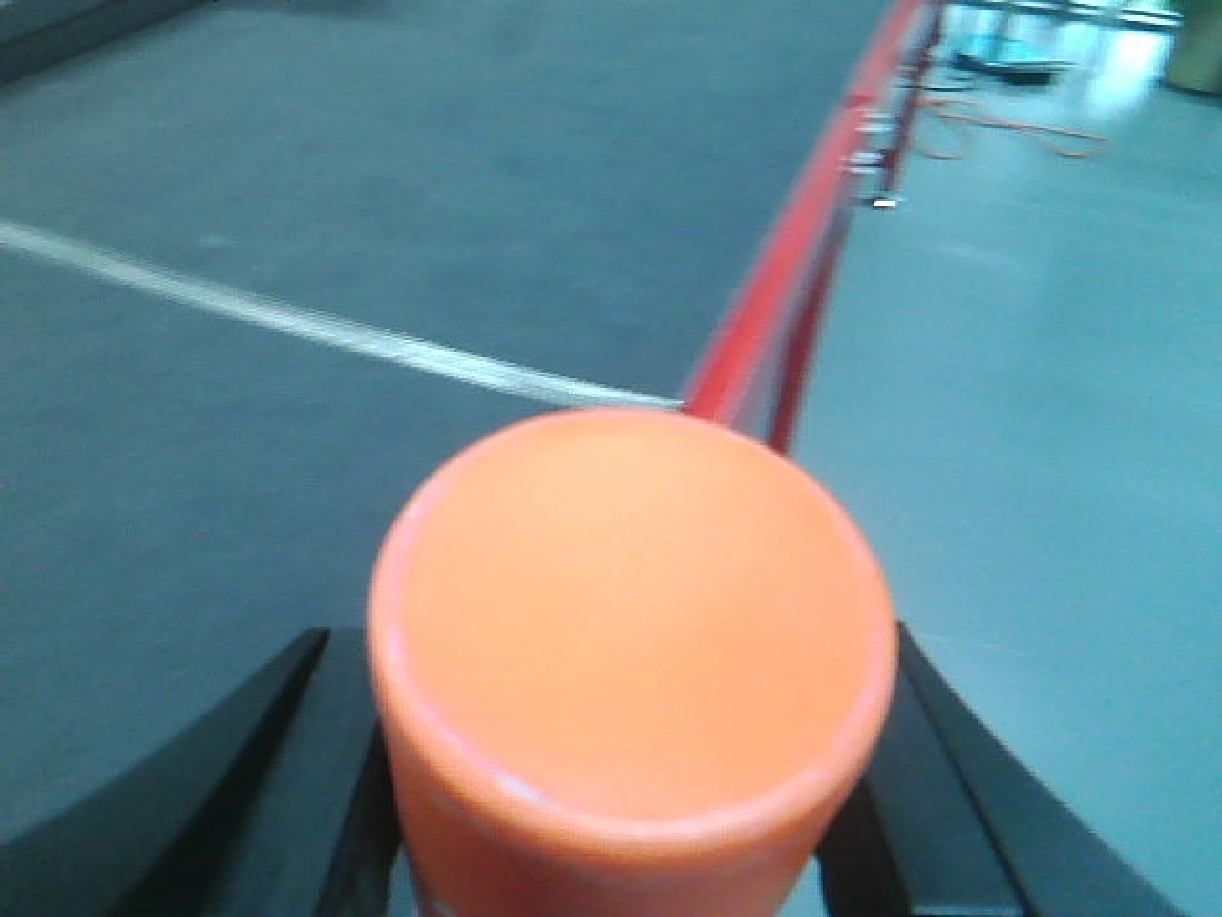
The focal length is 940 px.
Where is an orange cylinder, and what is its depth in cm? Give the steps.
Position in the image: (631, 633)
Opposite edges: (371, 662), (896, 662)
Apparent size = 896 − 371 = 525 px
Physical size ≈ 4.7 cm
Distance = focal length × physical size / apparent size = 940 × 4.7 / 525 = 8.4 cm
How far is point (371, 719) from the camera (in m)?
0.096
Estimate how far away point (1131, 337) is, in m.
2.063
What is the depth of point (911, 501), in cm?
167.8
